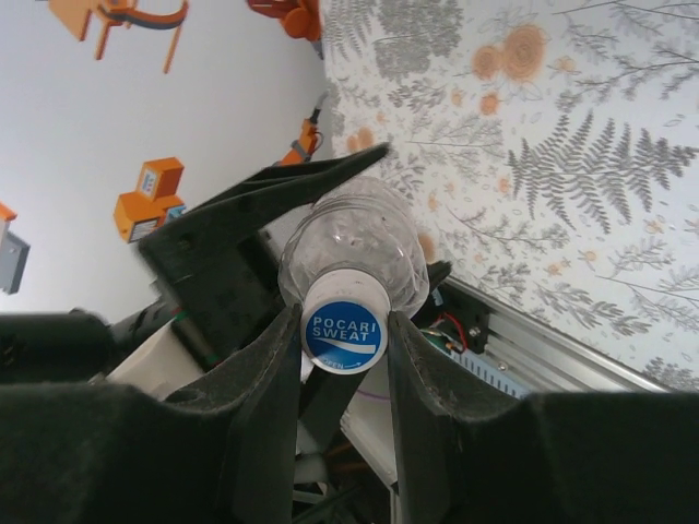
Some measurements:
Depth-wise, of pixel (x=20, y=361) and pixel (x=79, y=28), the nearer is pixel (x=20, y=361).
Depth-wise, of pixel (x=346, y=79) and the cap near (x=345, y=336), the nearer is the cap near (x=345, y=336).
Depth-wise, of pixel (x=247, y=319) and pixel (x=560, y=228), the nearer is pixel (x=247, y=319).
Depth-wise, of pixel (x=260, y=379) and pixel (x=651, y=344), the nearer is pixel (x=260, y=379).
